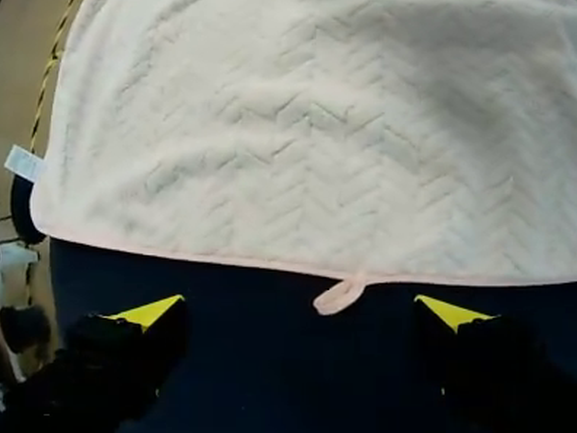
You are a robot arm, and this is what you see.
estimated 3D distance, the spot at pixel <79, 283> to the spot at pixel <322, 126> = 276 millimeters
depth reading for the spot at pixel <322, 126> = 202 millimeters
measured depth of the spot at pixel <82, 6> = 243 millimeters
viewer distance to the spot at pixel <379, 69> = 192 millimeters
